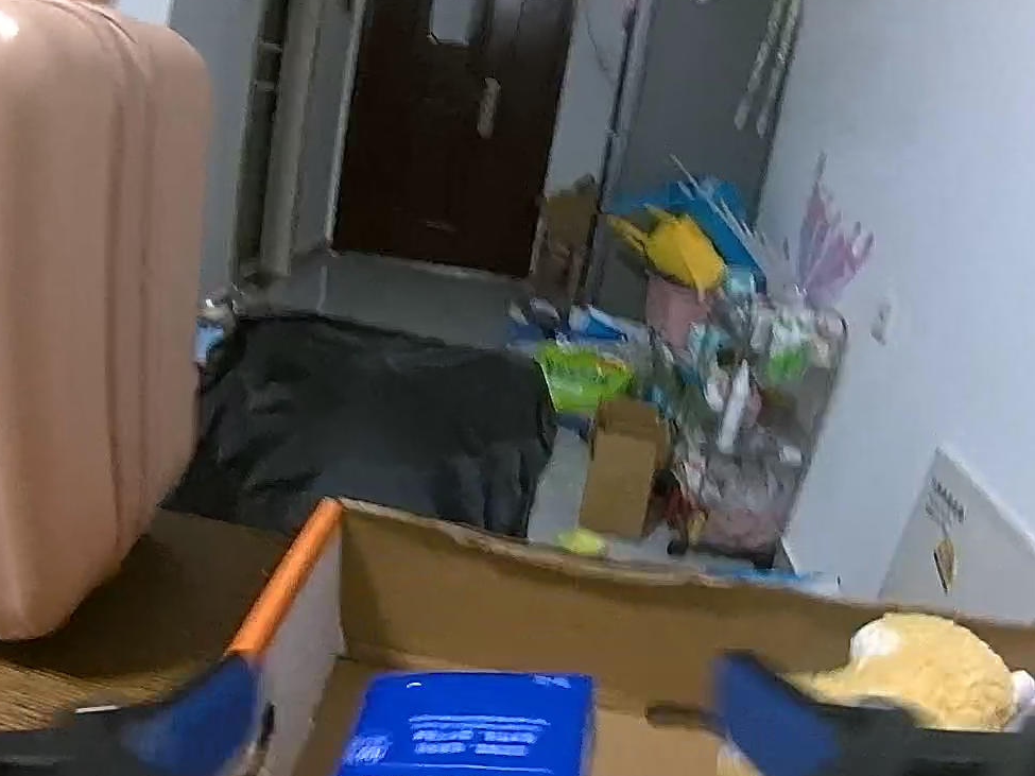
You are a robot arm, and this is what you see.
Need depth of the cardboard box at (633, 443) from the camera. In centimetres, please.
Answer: Depth: 193.0 cm.
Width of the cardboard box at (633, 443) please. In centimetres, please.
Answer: My estimate is 16.4 cm.
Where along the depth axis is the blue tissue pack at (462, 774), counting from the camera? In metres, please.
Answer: It's roughly 0.147 m from the lens.
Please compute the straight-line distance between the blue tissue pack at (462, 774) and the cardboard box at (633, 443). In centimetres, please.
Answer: My estimate is 182.2 cm.
